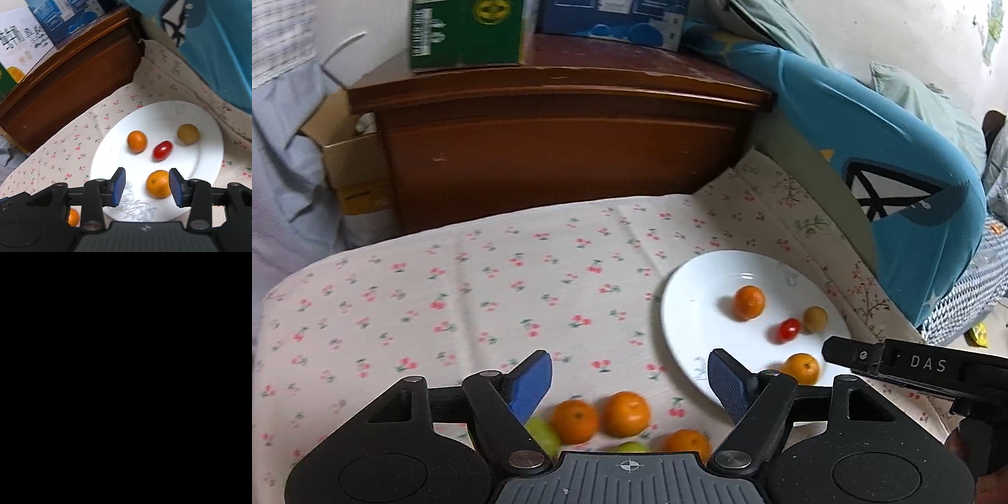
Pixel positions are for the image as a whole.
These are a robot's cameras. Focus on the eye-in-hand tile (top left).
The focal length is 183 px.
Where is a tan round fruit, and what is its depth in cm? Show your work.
Position in the image: (187, 133)
Edge pixels: (181, 141), (195, 126)
Size in pixels = sqrt((195 - 181)**2 + (141 - 126)**2) = 21 px
Actual size ~ 2.7 cm
Distance from the camera = focal length * actual size / size in pixels = 183 * 2.7 / 21 = 23.5 cm
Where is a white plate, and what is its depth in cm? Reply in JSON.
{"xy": [211, 141], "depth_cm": 22.1}
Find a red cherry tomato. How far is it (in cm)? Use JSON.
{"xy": [162, 150], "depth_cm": 23.8}
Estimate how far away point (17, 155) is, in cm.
61.5
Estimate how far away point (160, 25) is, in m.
0.22
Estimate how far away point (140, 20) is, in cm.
33.9
